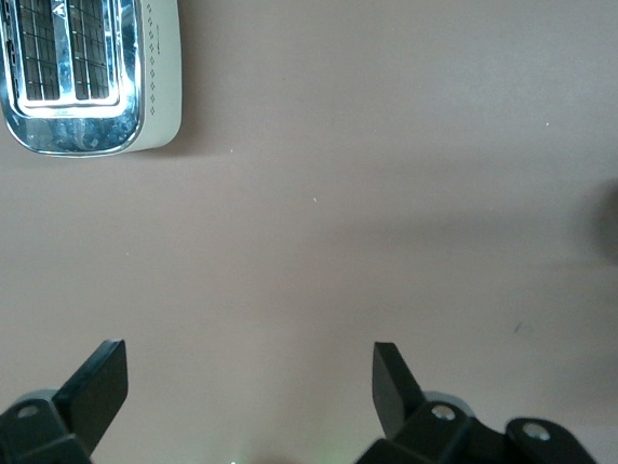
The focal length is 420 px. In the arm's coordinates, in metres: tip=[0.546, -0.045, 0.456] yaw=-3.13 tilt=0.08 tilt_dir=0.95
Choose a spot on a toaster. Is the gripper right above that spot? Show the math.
Toaster: pixel (83, 17)
Spot straight below the gripper: (282, 205)
Error right in the picture ≈ -0.201 m
Error up in the picture ≈ 0.224 m
Picture right, in the arm's axes = (cos(yaw), sin(yaw)) = (cos(-3.13), sin(-3.13)) = (-1.000, -0.012)
Picture up, in the arm's axes = (-sin(yaw), cos(yaw)) = (0.012, -1.000)
Move = error right * picture right + error up * picture up = -0.201 * (-1.000, -0.012) + 0.224 * (0.012, -1.000) = (0.204, -0.222) m
Target = tip + move = (0.546, -0.045) + (0.204, -0.222) = (0.750, -0.267) m
Distance to move = sqrt(0.204^2 + (-0.222)^2) = 0.301 m
Lined up (within 0.02 m)? 0.301 >= 0.02, so no
